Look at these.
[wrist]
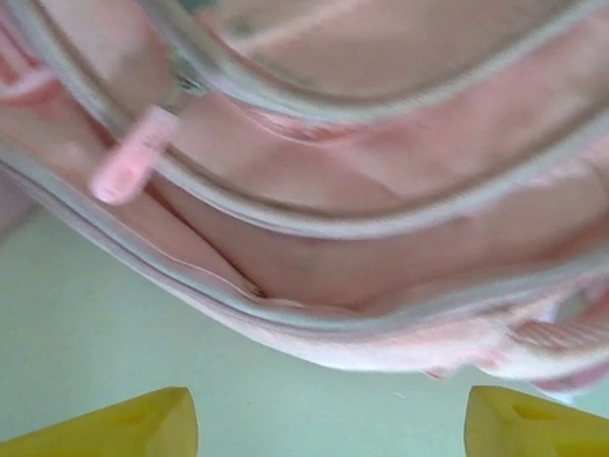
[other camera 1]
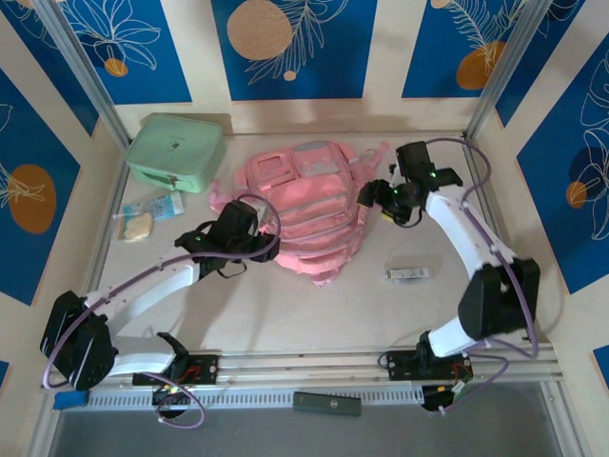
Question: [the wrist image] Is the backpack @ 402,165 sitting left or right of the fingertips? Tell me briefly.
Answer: Right!

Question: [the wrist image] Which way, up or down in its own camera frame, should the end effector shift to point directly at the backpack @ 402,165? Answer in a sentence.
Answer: Nudge it up.

